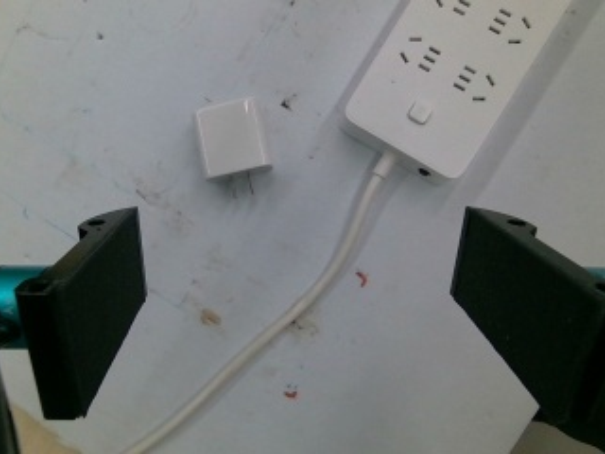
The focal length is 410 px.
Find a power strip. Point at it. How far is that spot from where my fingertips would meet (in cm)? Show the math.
Where the fingertips would meet: pixel (300, 250), depth ≈ 11.2 cm
Power strip: pixel (456, 55), depth ≈ 25.8 cm
Forward = object depth - fingertip depth = 25.8 - 11.2 = 14.6 cm
Right of the fingertips ≈ 11.3 cm
Down from the fingertips ≈ -11.4 cm
Total distance = √(forward² + right² + down²) = √(14.6² + 11.3² + (-11.4)²) = 21.7 cm
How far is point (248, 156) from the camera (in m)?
0.278
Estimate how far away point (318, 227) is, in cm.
29.1
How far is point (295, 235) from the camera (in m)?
0.292
